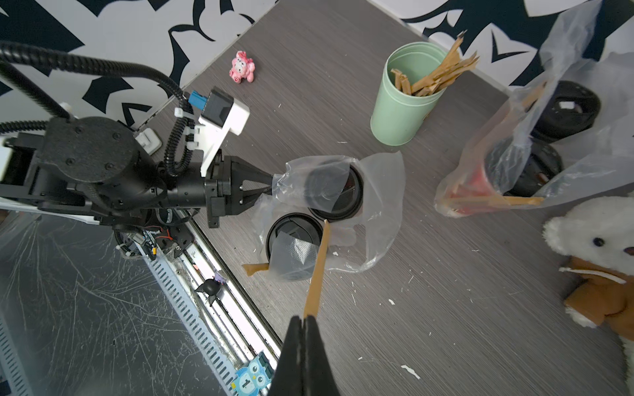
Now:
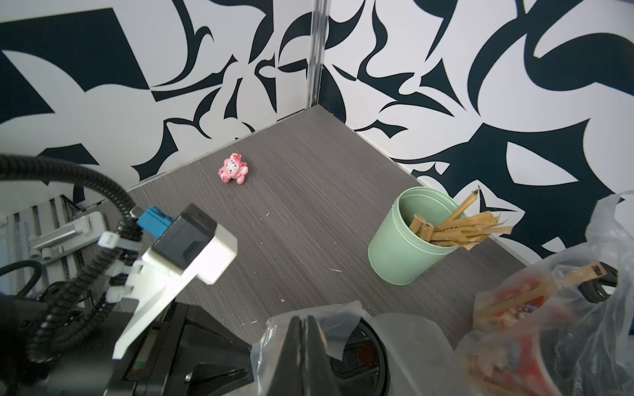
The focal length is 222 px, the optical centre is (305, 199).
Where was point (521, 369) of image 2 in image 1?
[472, 179]
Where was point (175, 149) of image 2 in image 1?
[187, 60]
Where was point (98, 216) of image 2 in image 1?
[150, 131]
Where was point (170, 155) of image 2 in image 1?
[185, 68]
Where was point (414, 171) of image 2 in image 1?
[425, 30]
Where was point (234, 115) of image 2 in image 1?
[230, 7]
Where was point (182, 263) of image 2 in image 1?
[220, 122]
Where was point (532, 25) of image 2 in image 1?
out of view
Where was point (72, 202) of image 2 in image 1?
[127, 126]
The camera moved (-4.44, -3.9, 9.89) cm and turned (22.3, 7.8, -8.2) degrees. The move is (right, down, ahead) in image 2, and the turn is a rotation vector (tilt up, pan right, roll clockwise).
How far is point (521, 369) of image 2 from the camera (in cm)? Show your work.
In image 1: (472, 179)
Lens distortion: small, but non-square pixels can throw off triangulation
Estimated depth ~ 24.9 cm
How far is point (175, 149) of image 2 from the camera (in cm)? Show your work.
In image 1: (187, 60)
Lens distortion: small, but non-square pixels can throw off triangulation
Estimated depth ~ 60.5 cm
